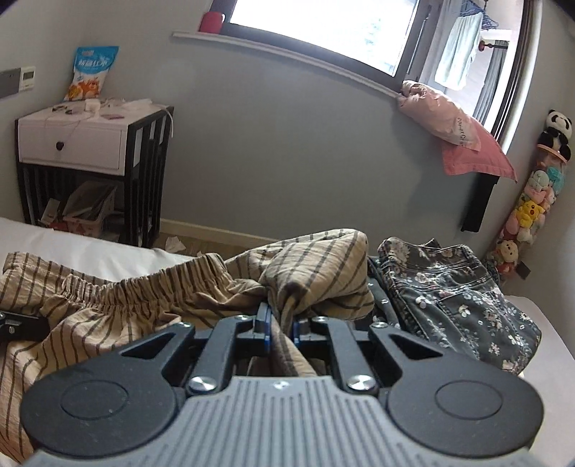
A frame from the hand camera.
The depth of the surface at (244,144) is 101.5 cm.
The distance separating the surface at (335,179) and the surface at (244,144) is roughly 41.8 cm.
The surface at (199,191) sits 111.2 cm from the camera.
